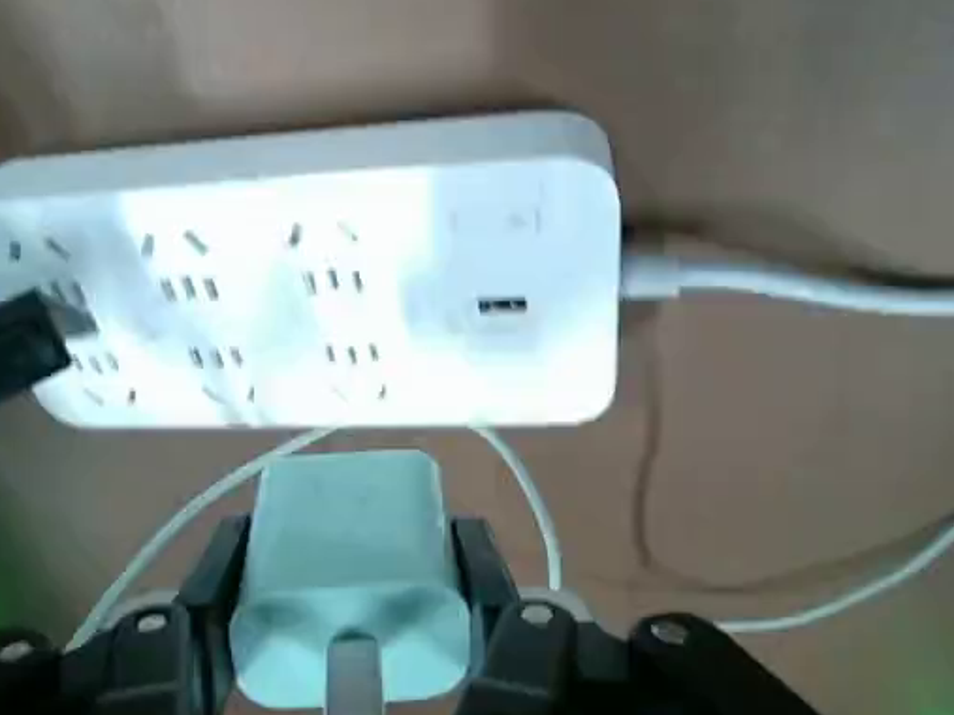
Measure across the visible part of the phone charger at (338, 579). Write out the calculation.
Real size ≈ 3.9 cm
Opposite edges: (241, 587), (457, 570)
Apparent size = √((457 − 241)² + (587 − 570)²) = 217 px
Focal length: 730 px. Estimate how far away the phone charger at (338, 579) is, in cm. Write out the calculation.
Depth = focal length × real size / apparent size = 730 × 3.9 / 217 = 13.1 cm
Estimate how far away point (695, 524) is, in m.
0.281
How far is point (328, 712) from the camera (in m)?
0.117
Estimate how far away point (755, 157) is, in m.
0.189
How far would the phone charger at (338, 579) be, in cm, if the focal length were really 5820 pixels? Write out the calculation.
Depth = focal length × real size / apparent size = 5820 × 3.9 / 217 = 104.6 cm
